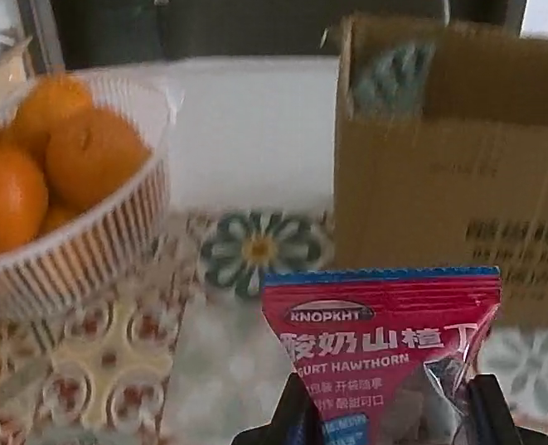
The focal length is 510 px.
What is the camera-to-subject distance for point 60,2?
5.000 ft

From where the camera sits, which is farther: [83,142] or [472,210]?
[83,142]

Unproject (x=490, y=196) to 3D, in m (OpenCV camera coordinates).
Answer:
(0.105, -0.014, 0.233)

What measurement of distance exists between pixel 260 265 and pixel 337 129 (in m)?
0.163

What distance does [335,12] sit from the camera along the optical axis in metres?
0.610

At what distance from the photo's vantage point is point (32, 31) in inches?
58.84

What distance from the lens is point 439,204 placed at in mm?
241

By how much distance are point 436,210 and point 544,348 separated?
0.452 feet

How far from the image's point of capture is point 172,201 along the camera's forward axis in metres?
0.435

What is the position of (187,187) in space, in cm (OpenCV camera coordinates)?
(-7.7, -3.1, 44.8)

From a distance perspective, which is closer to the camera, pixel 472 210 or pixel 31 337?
pixel 472 210

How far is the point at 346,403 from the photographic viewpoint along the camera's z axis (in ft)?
0.317

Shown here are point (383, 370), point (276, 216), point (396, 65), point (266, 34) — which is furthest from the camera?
point (266, 34)

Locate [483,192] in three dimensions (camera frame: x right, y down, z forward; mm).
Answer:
(101, -15, 232)

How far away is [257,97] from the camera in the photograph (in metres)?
0.560

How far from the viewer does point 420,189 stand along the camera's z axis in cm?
23.7

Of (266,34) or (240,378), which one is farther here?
(266,34)

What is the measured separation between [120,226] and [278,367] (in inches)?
5.73

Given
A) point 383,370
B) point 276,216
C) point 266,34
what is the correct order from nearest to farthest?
point 383,370 → point 276,216 → point 266,34

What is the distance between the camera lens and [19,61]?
1.500 m

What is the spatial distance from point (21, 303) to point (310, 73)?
0.419m

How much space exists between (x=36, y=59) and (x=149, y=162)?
151.7 centimetres

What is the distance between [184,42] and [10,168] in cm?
40.9
